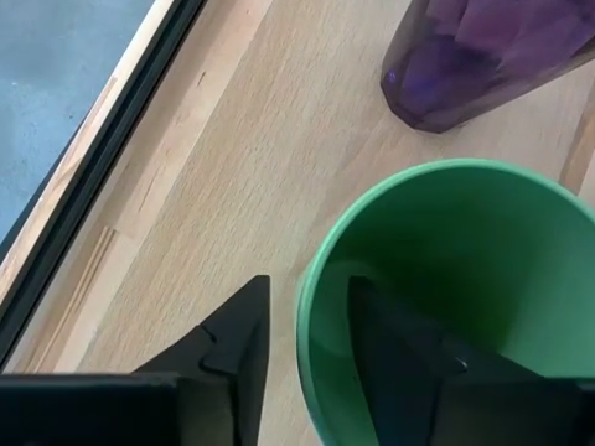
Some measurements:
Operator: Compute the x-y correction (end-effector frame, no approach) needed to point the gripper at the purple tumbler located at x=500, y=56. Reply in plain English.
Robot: The lateral and vertical move bringing the gripper in line with the purple tumbler located at x=500, y=56 is 7.0cm right and 6.4cm up.
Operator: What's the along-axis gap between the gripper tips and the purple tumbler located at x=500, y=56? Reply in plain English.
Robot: Along the tool axis, the purple tumbler located at x=500, y=56 sits beyond the tool tip by 6.1cm.
